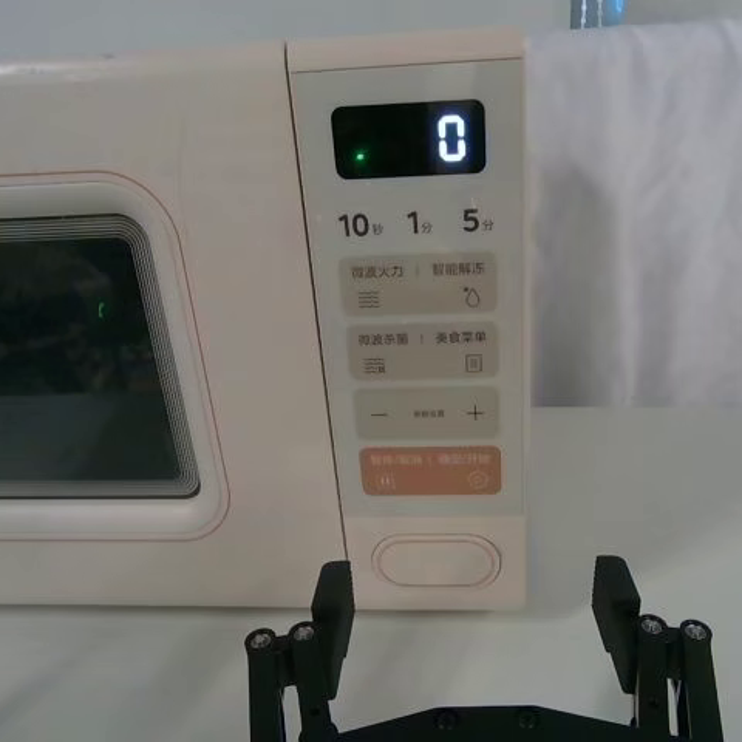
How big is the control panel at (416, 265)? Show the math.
Real size: about 23.6 cm
Edge pixels: (404, 37), (434, 608)
Size in pixels = sqrt((434 - 404)^2 + (608 - 37)^2) = 572 px
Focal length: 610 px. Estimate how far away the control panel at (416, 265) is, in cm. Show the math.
Depth = focal length * real size / size in pixels = 610 * 23.6 / 572 = 25.2 cm
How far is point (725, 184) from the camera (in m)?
0.528
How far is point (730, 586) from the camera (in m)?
0.311
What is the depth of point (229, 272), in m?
0.231
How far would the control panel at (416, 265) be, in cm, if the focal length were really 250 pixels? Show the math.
Depth = focal length * real size / size in pixels = 250 * 23.6 / 572 = 10.3 cm
